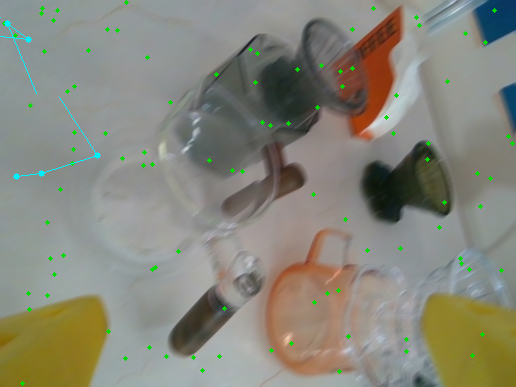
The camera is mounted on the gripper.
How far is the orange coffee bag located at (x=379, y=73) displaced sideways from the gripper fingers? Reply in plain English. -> 16.2 centimeters right to line up with the orange coffee bag located at (x=379, y=73).
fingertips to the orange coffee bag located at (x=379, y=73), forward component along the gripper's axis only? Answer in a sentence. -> It's 39.5 centimeters.
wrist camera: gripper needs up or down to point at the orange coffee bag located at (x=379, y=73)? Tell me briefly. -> Should be up.
